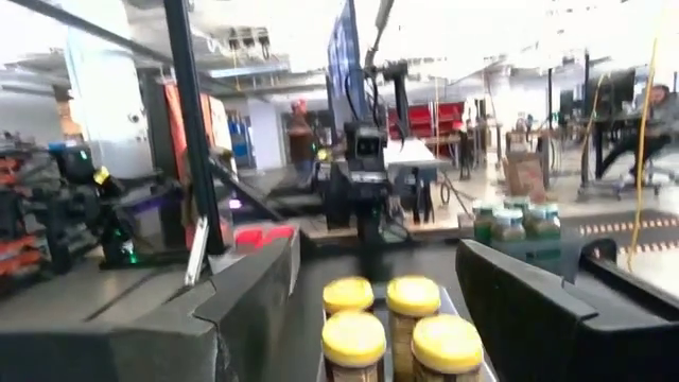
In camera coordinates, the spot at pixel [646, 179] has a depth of 3.82 m.
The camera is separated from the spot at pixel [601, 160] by 4.01 m.
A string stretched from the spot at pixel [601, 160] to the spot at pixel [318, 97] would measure 3.50 m.
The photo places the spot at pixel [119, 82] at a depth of 3.62 m.
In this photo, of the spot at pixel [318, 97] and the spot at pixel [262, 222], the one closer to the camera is the spot at pixel [262, 222].
